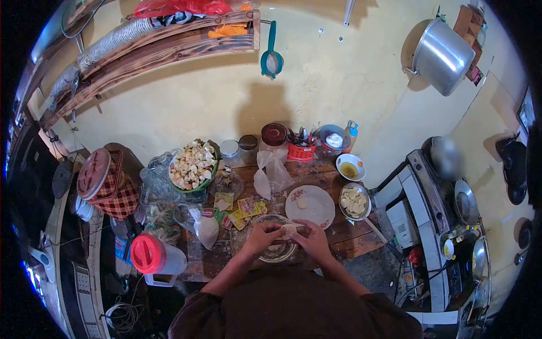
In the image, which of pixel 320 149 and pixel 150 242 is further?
pixel 320 149

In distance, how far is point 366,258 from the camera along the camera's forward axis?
132.3 cm

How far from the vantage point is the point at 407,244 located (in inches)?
47.34

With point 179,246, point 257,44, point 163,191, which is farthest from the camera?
point 163,191

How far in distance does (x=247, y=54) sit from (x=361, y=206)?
2.429 ft

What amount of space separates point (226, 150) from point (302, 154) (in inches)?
14.03

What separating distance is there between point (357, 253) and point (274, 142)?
0.586 m

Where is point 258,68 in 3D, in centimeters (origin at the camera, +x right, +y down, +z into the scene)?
(-5.5, -32.4, 51.9)

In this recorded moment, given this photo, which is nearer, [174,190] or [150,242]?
[150,242]

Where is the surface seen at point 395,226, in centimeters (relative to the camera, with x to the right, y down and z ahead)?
(126.5, 64.0, 142.3)

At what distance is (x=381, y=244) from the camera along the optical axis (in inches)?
25.19

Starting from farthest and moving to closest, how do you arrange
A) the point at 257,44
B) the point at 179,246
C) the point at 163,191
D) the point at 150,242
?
1. the point at 163,191
2. the point at 179,246
3. the point at 150,242
4. the point at 257,44

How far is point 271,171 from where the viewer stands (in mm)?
780

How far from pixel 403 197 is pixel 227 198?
1556 millimetres

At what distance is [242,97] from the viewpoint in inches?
24.35

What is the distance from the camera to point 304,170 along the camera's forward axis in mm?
849

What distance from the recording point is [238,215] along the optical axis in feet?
2.279

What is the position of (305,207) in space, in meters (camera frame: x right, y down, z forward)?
(0.130, 0.178, 0.715)

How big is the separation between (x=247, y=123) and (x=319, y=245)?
557 millimetres

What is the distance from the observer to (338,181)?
815 millimetres

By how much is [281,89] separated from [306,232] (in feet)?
1.643

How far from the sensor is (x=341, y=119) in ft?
2.579

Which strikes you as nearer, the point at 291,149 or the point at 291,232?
the point at 291,232
